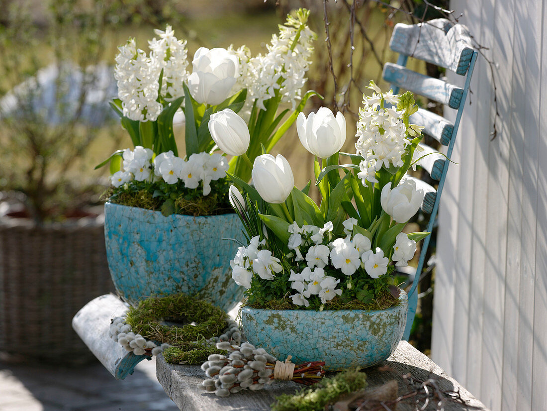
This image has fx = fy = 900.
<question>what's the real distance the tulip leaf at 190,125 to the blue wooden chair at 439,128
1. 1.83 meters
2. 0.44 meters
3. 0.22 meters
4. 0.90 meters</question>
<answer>2.</answer>
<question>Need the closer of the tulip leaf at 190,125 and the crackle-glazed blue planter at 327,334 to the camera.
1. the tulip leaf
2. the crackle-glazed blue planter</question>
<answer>2.</answer>
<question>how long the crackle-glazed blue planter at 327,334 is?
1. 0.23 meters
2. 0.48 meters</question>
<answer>1.</answer>
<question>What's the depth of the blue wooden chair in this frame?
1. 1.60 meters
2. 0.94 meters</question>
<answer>1.</answer>
